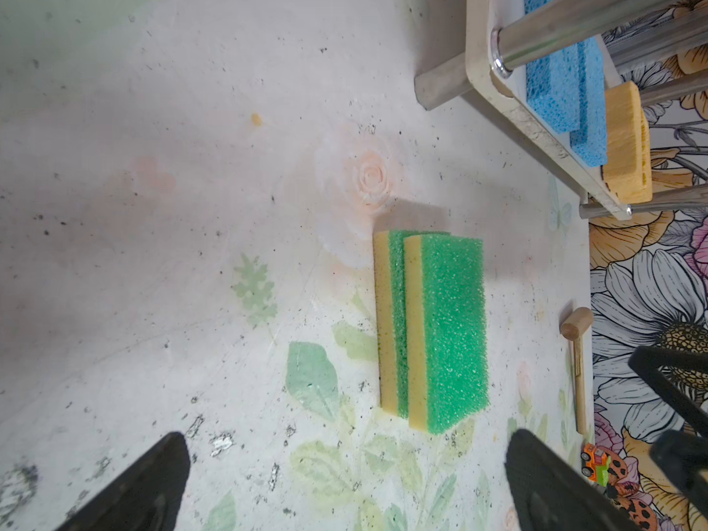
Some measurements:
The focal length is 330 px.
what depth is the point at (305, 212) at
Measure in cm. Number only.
19.0
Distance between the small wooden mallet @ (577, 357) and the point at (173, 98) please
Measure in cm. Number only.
58.3
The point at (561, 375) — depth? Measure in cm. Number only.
47.7
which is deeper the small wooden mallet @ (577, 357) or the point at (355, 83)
small wooden mallet @ (577, 357)
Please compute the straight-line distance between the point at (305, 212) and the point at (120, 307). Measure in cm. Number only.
9.9
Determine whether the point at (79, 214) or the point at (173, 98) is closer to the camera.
point at (79, 214)
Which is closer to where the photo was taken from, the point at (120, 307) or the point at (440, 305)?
point at (120, 307)
